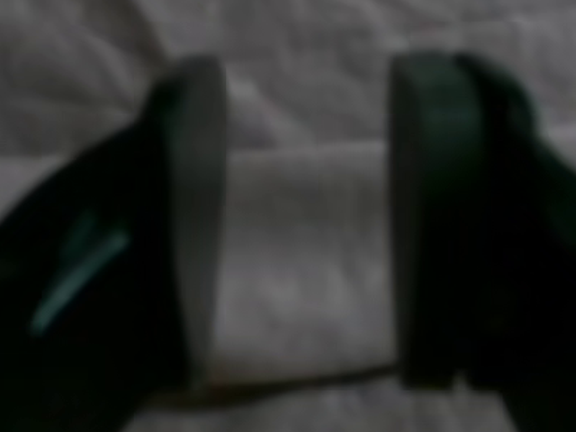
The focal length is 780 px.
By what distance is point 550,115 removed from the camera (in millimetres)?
207

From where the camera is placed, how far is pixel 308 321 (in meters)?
0.182

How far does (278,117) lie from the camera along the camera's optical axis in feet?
0.632

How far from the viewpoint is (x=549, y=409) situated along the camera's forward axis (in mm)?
84

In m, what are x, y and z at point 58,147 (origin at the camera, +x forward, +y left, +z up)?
(0.182, 0.052, 0.016)

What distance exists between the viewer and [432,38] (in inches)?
8.01

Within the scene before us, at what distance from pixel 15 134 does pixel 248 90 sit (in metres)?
0.055

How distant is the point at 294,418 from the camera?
7.20 inches

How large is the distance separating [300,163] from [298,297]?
1.26 inches

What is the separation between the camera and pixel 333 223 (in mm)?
187

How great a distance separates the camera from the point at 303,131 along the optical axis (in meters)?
0.193

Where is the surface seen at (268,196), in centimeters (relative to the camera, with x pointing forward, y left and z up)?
(18.5, 0.4, 0.5)

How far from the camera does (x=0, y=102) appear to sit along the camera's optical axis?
18.1cm

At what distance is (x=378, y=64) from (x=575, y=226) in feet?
0.423

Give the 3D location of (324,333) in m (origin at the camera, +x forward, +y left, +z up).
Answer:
(0.182, -0.009, -0.027)
